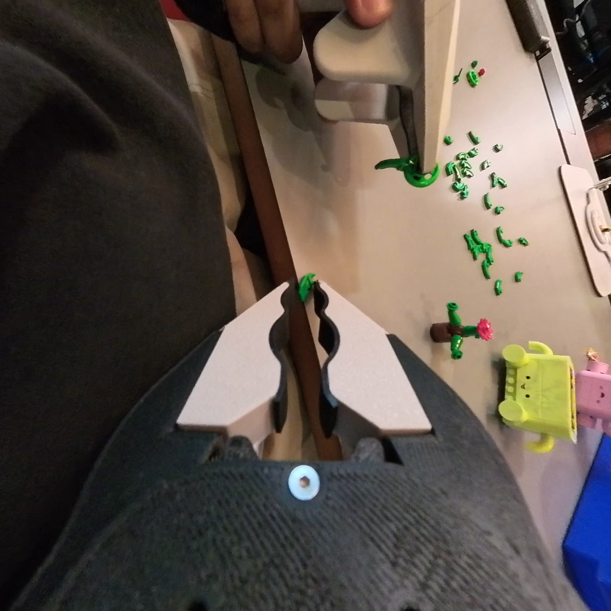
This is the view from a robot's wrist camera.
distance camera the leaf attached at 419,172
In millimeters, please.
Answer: Approximately 136 millimeters
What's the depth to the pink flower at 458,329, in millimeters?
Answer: Approximately 186 millimeters
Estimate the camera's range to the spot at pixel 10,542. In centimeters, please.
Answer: Approximately 6.6 centimeters
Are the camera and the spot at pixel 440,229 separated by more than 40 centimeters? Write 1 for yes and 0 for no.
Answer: 0
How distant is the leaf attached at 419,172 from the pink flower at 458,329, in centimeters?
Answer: Approximately 11.3 centimeters
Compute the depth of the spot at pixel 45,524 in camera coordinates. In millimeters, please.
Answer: Approximately 71 millimeters
